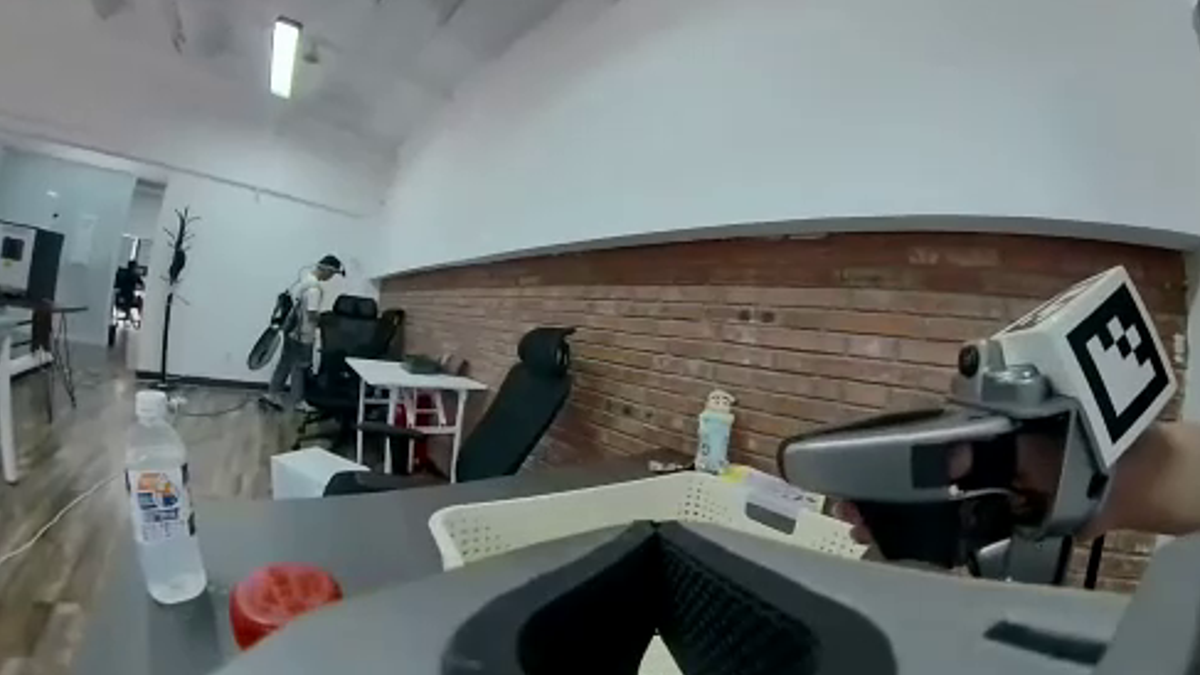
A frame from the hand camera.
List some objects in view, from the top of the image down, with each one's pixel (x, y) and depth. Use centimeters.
- black office chair: [353, 326]; 256.7 cm
- white table: [400, 385]; 155.1 cm
- black office chair: [535, 390]; 124.1 cm
- white bottle: [715, 422]; 94.8 cm

